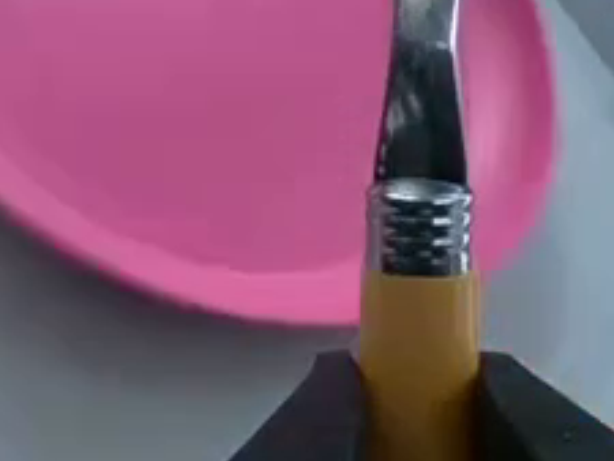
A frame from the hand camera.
point-to-point distance the spot at (x=582, y=385)–the spoon at pixel (x=418, y=72) - 0.251 meters
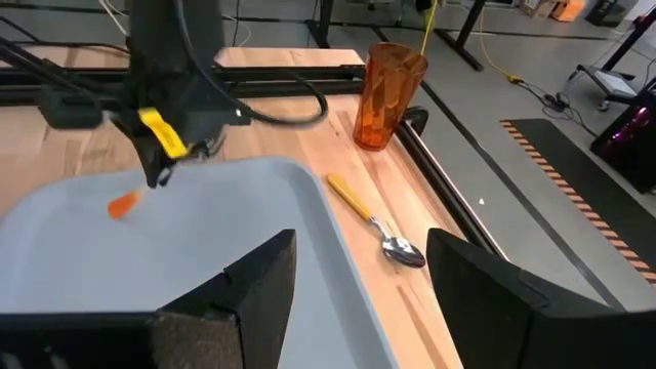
point-to-point distance the yellow handle at pixel (x=352, y=197)–the spot at (x=322, y=62) - 0.396 meters
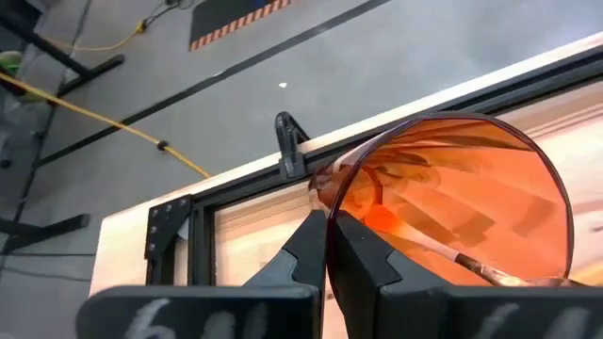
point-to-point distance the spot at (x=477, y=36)–the cup at pixel (x=452, y=203) - 1.452 meters
